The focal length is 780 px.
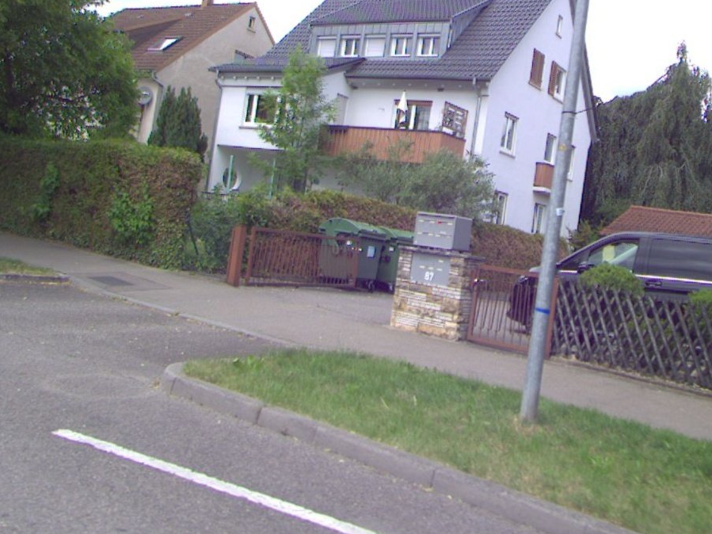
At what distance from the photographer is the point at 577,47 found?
19.1ft

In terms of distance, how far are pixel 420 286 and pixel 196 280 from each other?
4556 mm

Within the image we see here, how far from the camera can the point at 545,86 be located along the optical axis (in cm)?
2964

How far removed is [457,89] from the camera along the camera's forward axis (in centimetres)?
2701

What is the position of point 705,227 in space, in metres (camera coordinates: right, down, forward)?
(13.93, -1.47, 29.76)

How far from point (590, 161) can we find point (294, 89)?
1709 cm

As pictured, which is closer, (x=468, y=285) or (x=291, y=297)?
(x=468, y=285)

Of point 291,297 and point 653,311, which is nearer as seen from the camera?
point 653,311

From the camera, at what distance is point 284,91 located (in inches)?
1079

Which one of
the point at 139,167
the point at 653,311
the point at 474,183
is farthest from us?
the point at 474,183

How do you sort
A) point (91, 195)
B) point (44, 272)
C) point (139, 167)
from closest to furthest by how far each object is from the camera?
point (44, 272)
point (139, 167)
point (91, 195)

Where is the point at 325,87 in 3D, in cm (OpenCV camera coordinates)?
(-107, -632, 2865)

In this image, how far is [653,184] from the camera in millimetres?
34141

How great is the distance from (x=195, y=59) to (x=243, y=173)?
8.61 m

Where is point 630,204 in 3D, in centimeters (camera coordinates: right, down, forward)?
(1256, -275, 3444)

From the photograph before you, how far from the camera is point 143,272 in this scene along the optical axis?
45.2 ft

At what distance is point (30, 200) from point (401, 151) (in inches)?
498

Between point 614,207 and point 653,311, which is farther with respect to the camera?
point 614,207

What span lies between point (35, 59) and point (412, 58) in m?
14.2

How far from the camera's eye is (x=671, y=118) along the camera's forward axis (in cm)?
3471

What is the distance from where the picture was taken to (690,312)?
825 centimetres

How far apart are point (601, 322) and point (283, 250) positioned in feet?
28.4

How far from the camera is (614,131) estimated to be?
36002 mm
